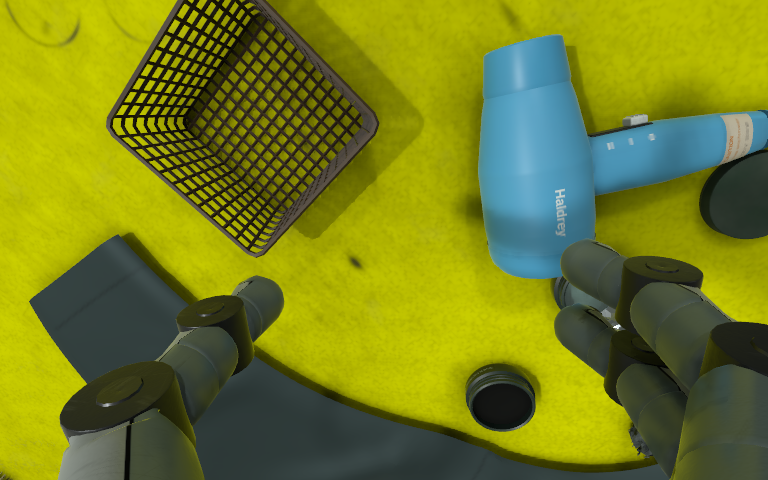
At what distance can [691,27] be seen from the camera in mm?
249

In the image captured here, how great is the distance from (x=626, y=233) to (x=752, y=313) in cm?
13.3

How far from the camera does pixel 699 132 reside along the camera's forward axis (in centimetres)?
24.1

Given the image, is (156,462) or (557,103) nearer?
(156,462)

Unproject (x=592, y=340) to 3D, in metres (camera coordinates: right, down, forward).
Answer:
(0.062, 0.030, 0.109)

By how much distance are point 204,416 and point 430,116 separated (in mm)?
380

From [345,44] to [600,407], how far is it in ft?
1.314

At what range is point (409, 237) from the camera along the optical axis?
12.65 inches

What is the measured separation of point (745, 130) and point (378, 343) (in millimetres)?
322

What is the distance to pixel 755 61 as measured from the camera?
25.2 cm

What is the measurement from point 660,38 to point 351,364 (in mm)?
367

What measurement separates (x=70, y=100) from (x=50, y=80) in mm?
21

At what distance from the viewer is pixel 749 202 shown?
271 mm

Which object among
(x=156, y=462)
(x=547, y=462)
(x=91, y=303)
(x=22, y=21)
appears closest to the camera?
(x=156, y=462)

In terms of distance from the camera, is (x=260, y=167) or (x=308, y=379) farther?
(x=308, y=379)

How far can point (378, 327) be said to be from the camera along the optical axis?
1.167 feet

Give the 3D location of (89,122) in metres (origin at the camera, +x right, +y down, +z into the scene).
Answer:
(-0.253, -0.101, 0.317)

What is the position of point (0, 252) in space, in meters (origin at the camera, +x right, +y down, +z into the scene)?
(-0.389, 0.013, 0.374)

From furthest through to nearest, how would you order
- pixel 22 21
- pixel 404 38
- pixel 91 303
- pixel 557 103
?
pixel 91 303
pixel 22 21
pixel 404 38
pixel 557 103

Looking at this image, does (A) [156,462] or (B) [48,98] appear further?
(B) [48,98]

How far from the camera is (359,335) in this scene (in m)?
0.361

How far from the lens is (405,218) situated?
316 mm

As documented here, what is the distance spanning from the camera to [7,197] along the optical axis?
35.1 cm
